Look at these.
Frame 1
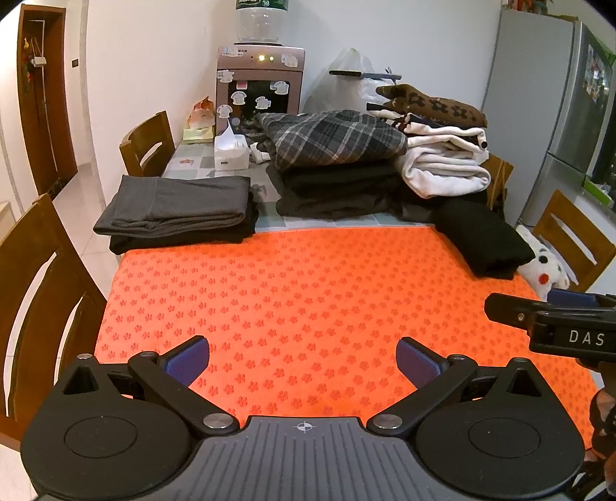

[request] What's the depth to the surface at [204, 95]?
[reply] 34.4 inches.
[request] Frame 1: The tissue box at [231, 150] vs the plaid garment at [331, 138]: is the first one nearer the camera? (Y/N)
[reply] N.
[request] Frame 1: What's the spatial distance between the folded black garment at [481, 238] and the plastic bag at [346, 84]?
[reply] 23.4 inches.
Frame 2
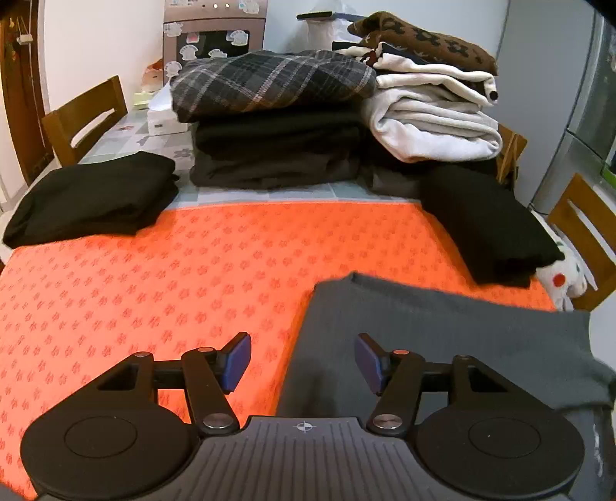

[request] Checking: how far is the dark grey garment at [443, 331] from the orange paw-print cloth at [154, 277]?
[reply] 11.2 inches.
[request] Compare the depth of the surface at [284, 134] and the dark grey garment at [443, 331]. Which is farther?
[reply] The surface at [284, 134].
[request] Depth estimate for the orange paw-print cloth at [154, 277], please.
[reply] 10.5 inches.
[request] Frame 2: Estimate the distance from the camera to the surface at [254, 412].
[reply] 7.6 inches.
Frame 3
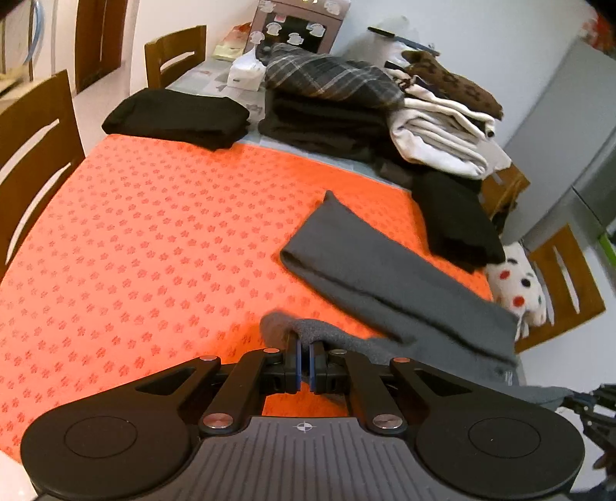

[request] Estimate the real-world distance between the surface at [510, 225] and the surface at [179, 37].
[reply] 62.1 inches.
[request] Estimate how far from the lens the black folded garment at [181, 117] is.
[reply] 17.5 inches.
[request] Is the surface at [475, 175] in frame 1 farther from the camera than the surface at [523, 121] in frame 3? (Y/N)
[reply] N.
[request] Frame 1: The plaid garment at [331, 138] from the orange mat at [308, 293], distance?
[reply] 10.6 inches.
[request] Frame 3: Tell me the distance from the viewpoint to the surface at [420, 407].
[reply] 2.7 inches.
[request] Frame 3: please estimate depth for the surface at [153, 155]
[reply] 16.1 inches.
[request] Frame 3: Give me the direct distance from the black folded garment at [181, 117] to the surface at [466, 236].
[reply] 22.0 inches.
